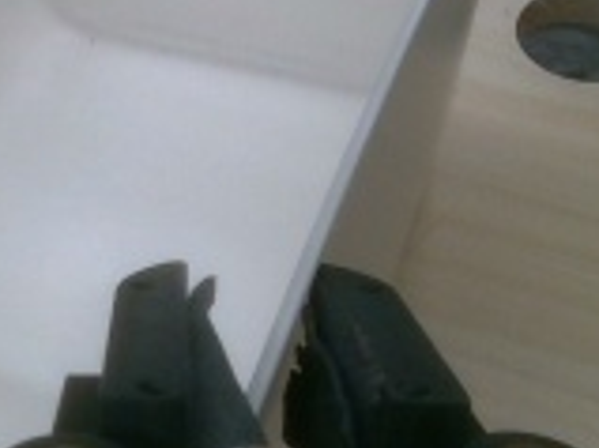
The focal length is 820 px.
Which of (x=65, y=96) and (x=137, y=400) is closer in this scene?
(x=137, y=400)

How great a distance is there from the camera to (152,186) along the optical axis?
0.283 m

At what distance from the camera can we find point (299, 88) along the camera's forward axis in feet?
1.009

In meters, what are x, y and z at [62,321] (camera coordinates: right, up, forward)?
(-0.076, -0.031, 0.254)

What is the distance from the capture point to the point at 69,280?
0.861 feet

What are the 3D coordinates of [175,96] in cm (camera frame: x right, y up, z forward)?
(-4.7, 4.8, 30.5)

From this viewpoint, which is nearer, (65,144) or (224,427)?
(224,427)

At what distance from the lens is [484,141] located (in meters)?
0.295

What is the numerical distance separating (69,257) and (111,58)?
0.090m

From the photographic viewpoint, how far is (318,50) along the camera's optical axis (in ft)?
0.980

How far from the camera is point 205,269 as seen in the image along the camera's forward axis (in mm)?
265

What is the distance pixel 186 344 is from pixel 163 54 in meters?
0.246

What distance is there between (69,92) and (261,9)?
0.078 meters

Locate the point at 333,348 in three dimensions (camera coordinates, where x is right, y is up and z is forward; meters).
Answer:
(0.003, -0.013, 0.089)

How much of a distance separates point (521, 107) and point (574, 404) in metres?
0.109

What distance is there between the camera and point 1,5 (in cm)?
30.3

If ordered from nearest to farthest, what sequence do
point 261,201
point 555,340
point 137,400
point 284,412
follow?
1. point 137,400
2. point 284,412
3. point 555,340
4. point 261,201

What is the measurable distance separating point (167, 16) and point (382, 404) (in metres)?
0.257

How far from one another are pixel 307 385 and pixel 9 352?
18.1 cm

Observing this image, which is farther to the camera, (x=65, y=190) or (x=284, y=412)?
(x=65, y=190)

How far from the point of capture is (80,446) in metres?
0.070

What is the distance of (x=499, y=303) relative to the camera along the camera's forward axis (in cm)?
26.1

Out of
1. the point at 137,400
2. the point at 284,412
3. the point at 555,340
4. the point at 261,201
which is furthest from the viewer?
the point at 261,201
